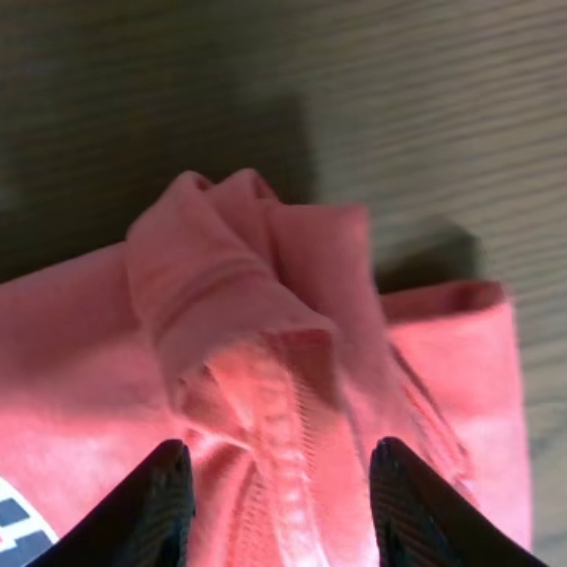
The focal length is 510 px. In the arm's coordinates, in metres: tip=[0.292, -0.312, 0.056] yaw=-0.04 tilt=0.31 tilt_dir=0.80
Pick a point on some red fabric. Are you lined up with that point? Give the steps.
Red fabric: at (213, 336)
Where the gripper would land: (263, 427)
Offset right in the image ≈ -0.010 m
Offset up in the image ≈ 0.019 m
Image right, in the arm's axes = (cos(yaw), sin(yaw)) = (cos(-0.04), sin(-0.04)) = (0.999, -0.040)
Image up, in the arm's axes = (-sin(yaw), cos(yaw)) = (0.040, 0.999)
Move = offset right × image right + offset up × image up = -0.010 × (0.999, -0.040) + 0.019 × (0.040, 0.999) = (-0.009, 0.019) m
Goal = tip + move = (0.292, -0.312) + (-0.009, 0.019) = (0.283, -0.293) m
Distance to move = √((-0.009)² + 0.019²) = 0.021 m
Lined up (within 0.02 m)? 0.021 ≥ 0.02, so no
